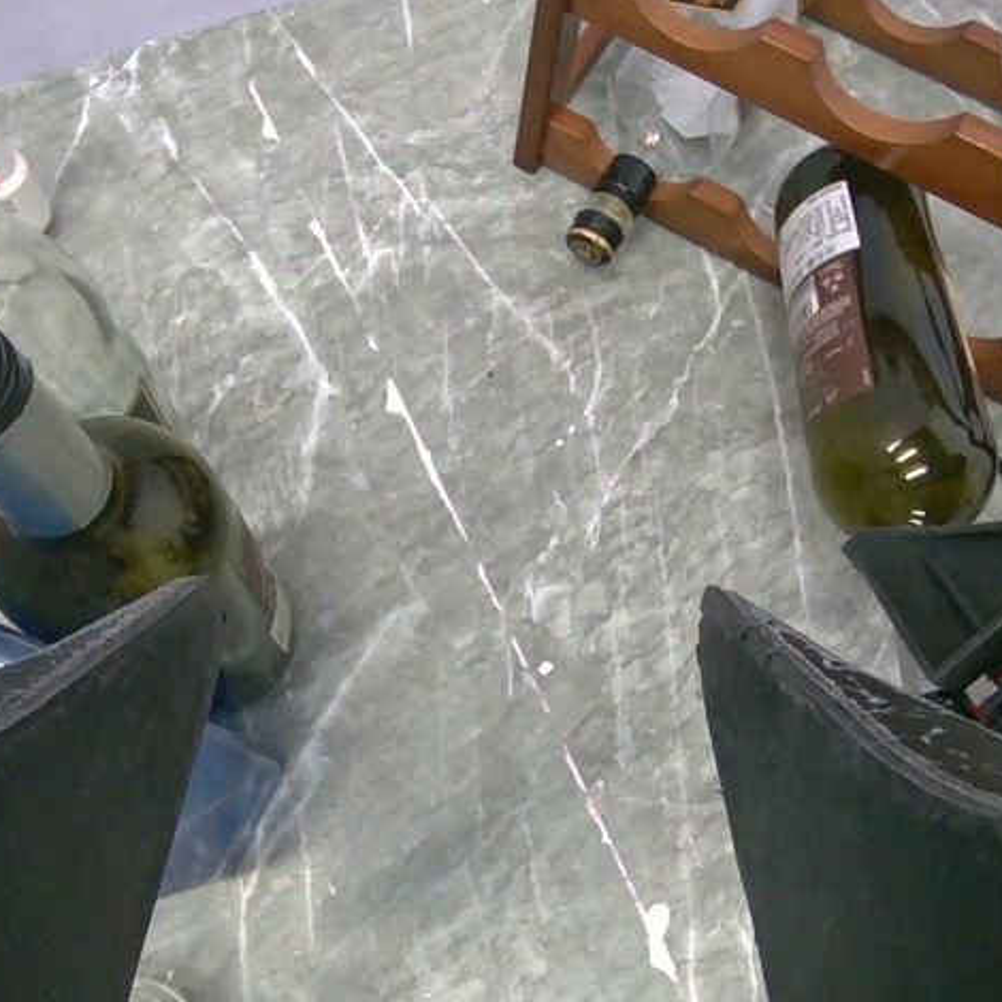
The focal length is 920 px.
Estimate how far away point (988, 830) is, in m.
0.06
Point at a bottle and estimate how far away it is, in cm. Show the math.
Position in the image: (892, 395)
Opposite edges: (794, 354), (955, 322)
Span in the image = √((955 − 794)² + (354 − 322)²) = 164 px
Physical span ≈ 6.8 cm
Depth = focal length × physical span ÷ span in the image = 920 × 6.8 ÷ 164 = 38.1 cm
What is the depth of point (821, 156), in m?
0.46
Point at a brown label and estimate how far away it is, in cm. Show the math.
Position in the image: (834, 374)
Opposite edges: (794, 342), (864, 333)
Span in the image = √((864 − 794)² + (342 − 333)²) = 71 px
Physical span ≈ 3.2 cm
Depth = focal length × physical span ÷ span in the image = 920 × 3.2 ÷ 71 = 41.5 cm
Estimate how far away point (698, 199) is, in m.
0.52
